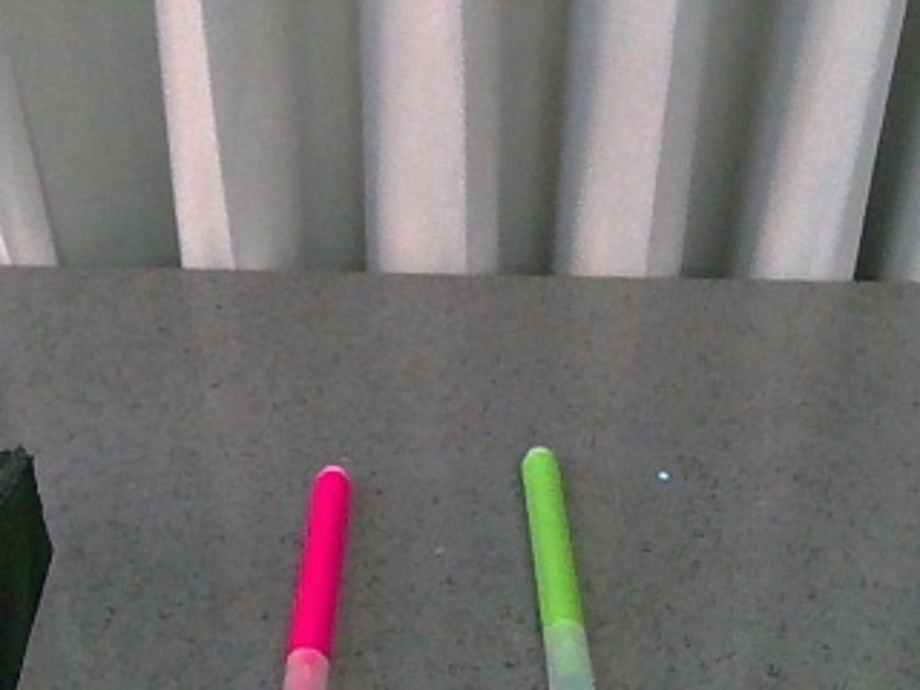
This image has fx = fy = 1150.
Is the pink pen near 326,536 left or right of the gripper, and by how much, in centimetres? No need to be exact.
left 4
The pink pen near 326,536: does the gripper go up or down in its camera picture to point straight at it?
down
